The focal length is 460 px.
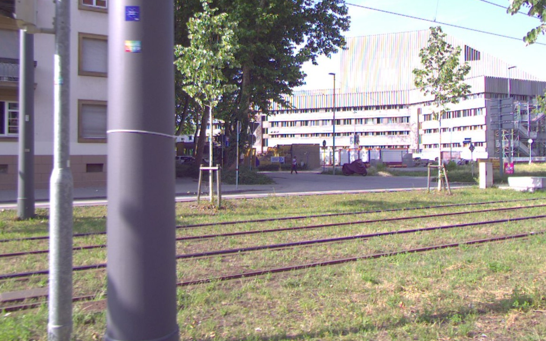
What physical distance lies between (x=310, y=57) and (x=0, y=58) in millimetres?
16604

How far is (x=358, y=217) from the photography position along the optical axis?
36.5 ft

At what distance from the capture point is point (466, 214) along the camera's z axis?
11907mm

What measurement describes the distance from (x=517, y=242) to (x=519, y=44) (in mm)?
3789

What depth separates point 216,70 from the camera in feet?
41.3

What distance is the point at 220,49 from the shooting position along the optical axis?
12907mm

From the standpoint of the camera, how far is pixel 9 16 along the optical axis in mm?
3092

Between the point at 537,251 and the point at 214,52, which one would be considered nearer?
the point at 537,251

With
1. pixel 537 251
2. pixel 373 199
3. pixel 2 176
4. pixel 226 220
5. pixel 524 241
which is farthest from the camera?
pixel 2 176

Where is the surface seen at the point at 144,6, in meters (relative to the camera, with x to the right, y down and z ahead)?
(-0.63, -0.77, 2.19)

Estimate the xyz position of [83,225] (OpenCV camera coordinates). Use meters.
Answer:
(-4.26, 1.19, 10.24)

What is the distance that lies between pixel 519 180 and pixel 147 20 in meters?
21.7

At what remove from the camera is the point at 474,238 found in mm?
8371

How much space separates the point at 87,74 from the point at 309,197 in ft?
44.5

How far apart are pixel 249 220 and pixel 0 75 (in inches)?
637

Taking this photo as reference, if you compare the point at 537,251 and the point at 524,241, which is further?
the point at 524,241

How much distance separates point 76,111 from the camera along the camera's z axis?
2208 centimetres

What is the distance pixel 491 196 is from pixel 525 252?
9452 millimetres

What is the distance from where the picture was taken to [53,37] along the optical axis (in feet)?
10.9

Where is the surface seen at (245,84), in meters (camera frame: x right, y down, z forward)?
(-1.64, -4.86, 26.68)

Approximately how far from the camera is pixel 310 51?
28.0 meters

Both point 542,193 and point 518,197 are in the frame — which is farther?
point 542,193

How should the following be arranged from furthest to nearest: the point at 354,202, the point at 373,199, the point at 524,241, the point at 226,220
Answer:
the point at 373,199
the point at 354,202
the point at 226,220
the point at 524,241
